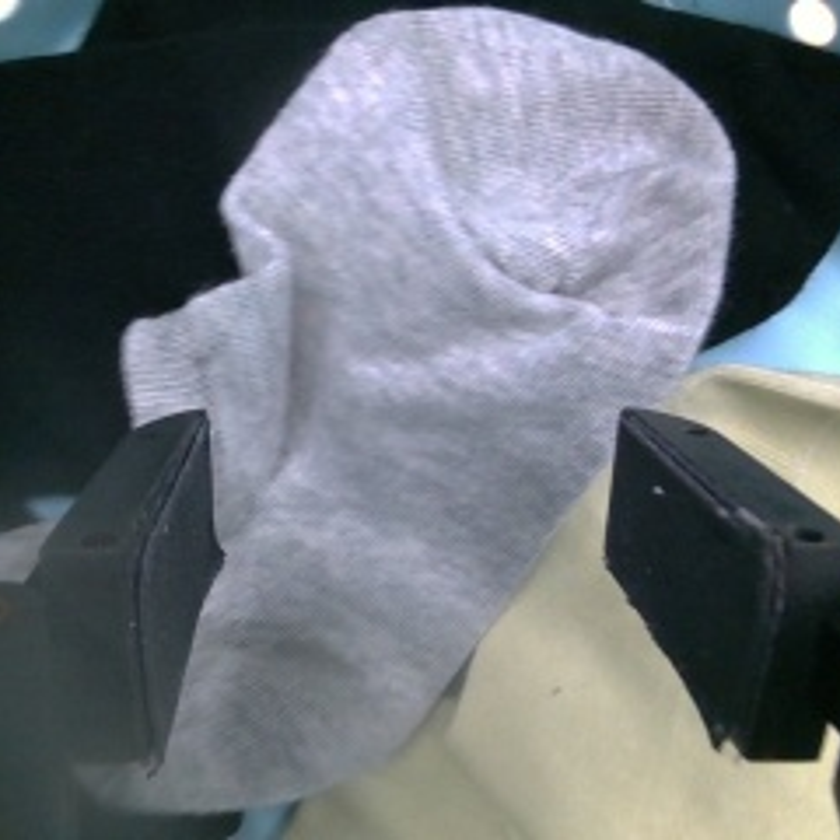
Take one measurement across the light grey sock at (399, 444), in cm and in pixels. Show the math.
True size ≈ 7.2 cm
Endpoints: (202, 295), (539, 550)
Size in the image = √((539 - 202)² + (550 - 295)²) = 423 px
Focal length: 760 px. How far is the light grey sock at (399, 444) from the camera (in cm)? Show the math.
Depth = focal length · true size / size in the image = 760 · 7.2 / 423 = 12.9 cm
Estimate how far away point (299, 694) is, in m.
0.13
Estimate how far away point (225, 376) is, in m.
0.12
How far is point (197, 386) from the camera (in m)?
0.12
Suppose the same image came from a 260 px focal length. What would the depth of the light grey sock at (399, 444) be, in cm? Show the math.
Depth = focal length · true size / size in the image = 260 · 7.2 / 423 = 4.4 cm
